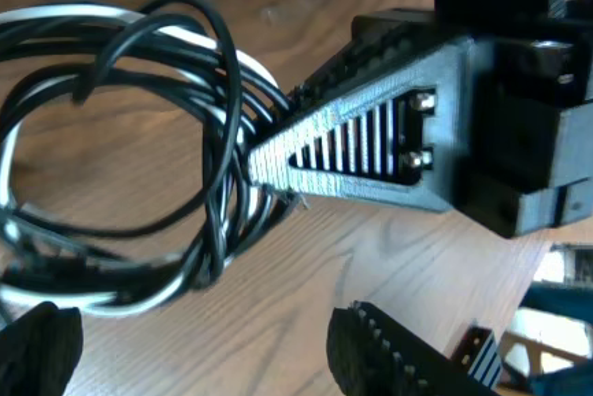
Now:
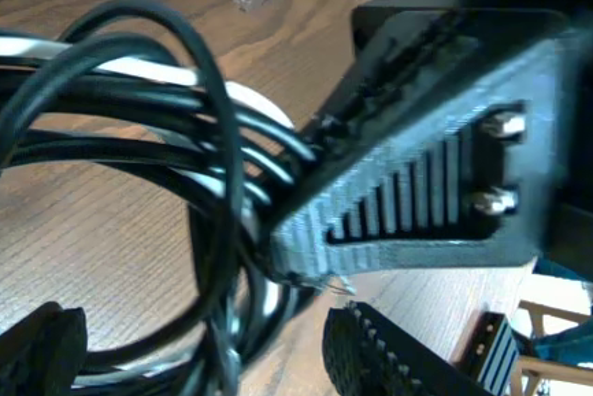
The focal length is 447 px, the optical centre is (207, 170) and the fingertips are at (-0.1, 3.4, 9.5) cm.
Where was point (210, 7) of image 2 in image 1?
[241, 17]
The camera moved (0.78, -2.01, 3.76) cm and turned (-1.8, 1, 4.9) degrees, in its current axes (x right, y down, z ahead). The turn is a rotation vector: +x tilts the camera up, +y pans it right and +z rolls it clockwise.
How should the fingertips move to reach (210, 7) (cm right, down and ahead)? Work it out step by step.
In image 1: (241, 17)
Lens distortion: small
With the camera's turn undone = (241, 17) rotated by (1.8, -1, -4.9) degrees = (220, -1)
Parallax in x = 220 − 210 = 10 px
Pixels from centre = 220 − 207 = 13 px
Depth = (focal length × move right − pixels from centre × move ahead) / parallax = (447 × 0.78 − 13 × 3.76) / 10 = (348.66 − 48.88) / 10 = 299.78 / 10 = 30.0 cm
Right of the camera = (x − centre x) × depth / focal length = (210 − 207) × 30.0 / 447 = 0.2 cm
Down from the camera = (y − centre y) × depth / focal length = (7 − 170) × 30.0 / 447 = -10.9 cm
From the fingertips = (right, down, depth) − fingertips = (0.2, -10.9, 30.0) − (-0.1, 3.4, 9.5) = (0.3, -14.3, 20.5) cm
Would closing now pinch that exact spot? no
